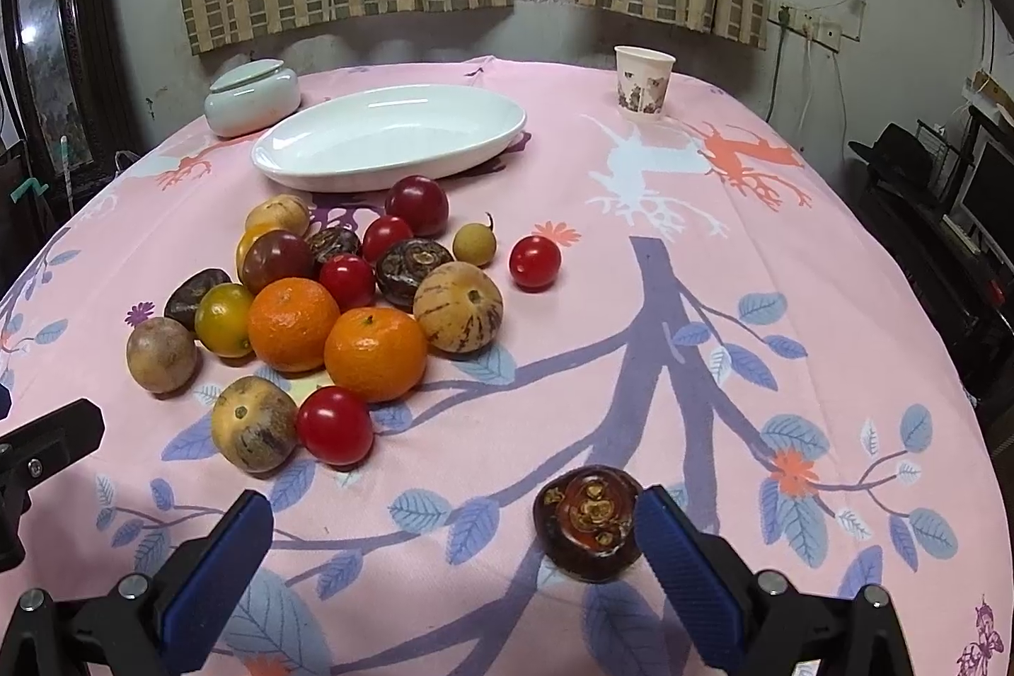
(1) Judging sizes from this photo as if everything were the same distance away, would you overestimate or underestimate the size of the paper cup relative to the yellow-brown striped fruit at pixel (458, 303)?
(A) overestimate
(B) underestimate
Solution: (B) underestimate
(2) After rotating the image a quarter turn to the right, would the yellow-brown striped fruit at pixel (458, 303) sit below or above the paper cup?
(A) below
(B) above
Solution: (B) above
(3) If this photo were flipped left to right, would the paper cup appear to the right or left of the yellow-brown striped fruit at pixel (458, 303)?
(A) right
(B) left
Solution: (B) left
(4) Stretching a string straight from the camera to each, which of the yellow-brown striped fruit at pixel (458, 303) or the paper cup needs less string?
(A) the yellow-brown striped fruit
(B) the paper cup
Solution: (A) the yellow-brown striped fruit
